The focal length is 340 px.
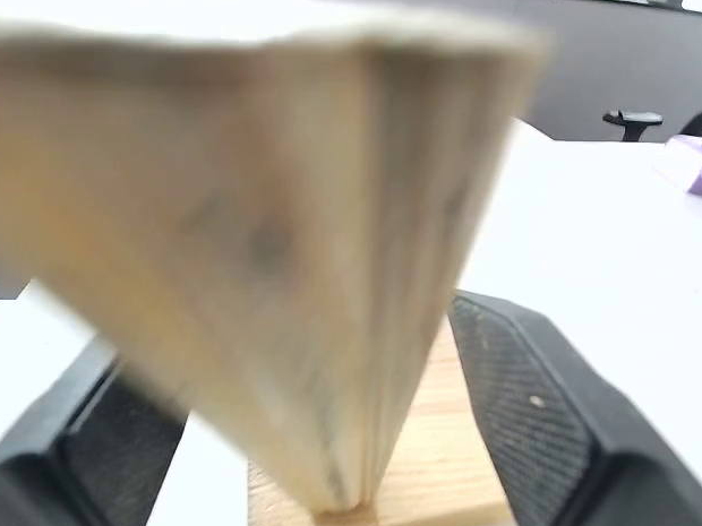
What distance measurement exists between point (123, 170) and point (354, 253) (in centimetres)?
3.6

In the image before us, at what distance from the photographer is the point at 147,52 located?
0.215 ft

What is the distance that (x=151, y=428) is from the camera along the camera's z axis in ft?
0.21

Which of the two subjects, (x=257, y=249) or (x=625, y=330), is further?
(x=625, y=330)

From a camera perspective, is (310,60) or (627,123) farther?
(627,123)

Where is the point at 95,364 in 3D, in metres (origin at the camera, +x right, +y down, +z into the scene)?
(-0.046, 0.018, 0.060)

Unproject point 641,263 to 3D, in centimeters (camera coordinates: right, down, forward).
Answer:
(33.6, 0.1, 41.0)

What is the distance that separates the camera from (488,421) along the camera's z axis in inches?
2.85

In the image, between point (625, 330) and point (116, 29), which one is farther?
point (625, 330)

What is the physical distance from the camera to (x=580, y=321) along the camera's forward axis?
33.0 centimetres

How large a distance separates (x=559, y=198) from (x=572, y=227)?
0.08 metres

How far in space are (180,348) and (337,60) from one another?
5.6 cm

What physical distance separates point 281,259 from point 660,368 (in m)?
0.38

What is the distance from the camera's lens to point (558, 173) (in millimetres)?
590

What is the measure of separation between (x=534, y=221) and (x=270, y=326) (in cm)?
48.4

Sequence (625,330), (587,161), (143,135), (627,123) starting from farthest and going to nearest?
(627,123), (587,161), (625,330), (143,135)

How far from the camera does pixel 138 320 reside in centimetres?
5.6

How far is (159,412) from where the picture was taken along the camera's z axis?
68 mm

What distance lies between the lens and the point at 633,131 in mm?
1245

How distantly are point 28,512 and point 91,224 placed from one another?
42 millimetres

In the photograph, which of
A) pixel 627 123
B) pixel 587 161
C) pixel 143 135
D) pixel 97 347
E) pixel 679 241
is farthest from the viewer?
pixel 627 123

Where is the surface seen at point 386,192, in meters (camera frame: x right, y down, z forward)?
(0.006, -0.012, 0.058)

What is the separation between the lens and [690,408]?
0.27 meters
